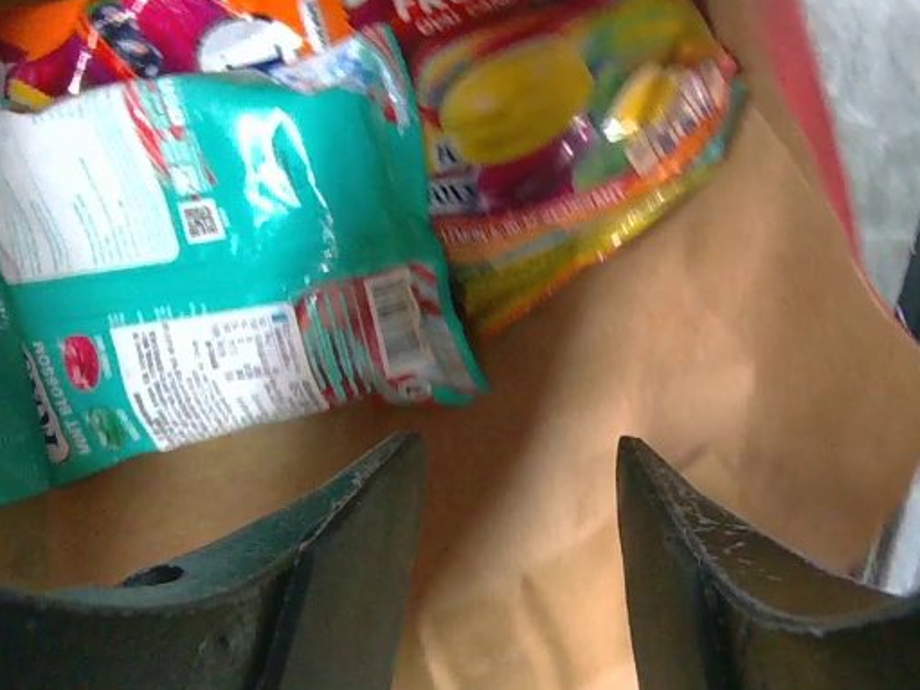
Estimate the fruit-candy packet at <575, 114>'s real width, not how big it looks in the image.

Around 10.2 centimeters, I'd say.

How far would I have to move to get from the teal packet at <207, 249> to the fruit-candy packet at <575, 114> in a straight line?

I'd say 12.1 centimeters.

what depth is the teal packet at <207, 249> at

I'd estimate 21.8 centimeters.

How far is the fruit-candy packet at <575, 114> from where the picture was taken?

Roughly 21.5 centimeters.

